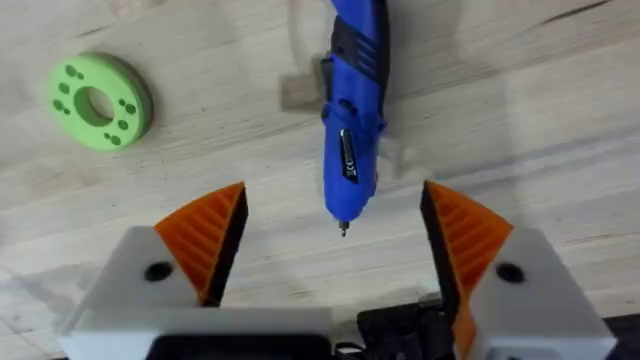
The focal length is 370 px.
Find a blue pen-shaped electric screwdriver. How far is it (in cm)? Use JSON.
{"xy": [356, 60], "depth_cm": 28.1}
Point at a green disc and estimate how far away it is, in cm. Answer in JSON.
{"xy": [90, 73], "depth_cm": 32.0}
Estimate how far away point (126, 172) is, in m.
0.387
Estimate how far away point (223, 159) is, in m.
0.371
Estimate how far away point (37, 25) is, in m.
0.326
